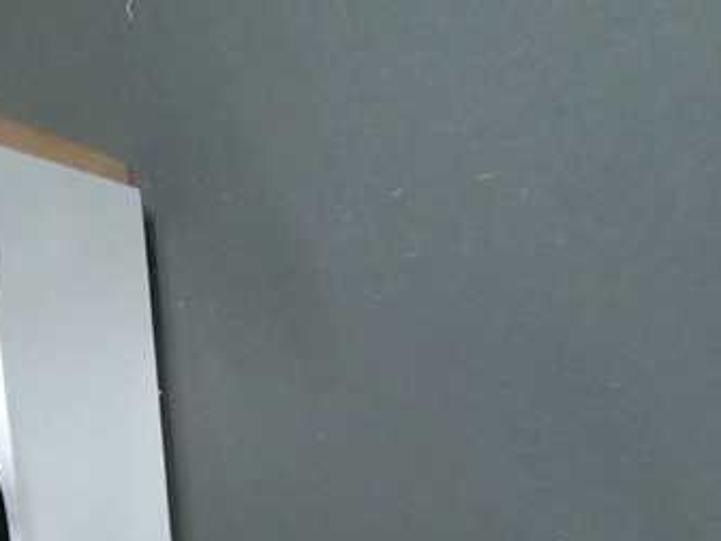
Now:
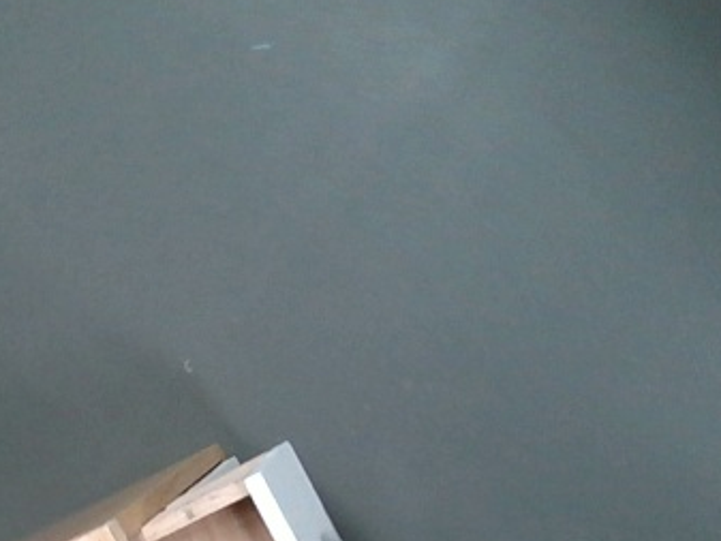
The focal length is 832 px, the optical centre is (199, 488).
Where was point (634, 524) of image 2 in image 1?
out of view
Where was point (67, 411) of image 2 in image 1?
out of view
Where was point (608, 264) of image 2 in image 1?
out of view
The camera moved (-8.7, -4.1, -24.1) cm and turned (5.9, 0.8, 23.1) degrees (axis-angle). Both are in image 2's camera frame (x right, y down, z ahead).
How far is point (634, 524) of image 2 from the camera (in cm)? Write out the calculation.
Same point in image 1: out of view, so can't triangulate
Depth by eye ≈ 51.3 cm
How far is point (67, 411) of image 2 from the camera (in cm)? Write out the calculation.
Same point in image 1: out of view, so can't triangulate
Depth by eye ≈ 60.0 cm
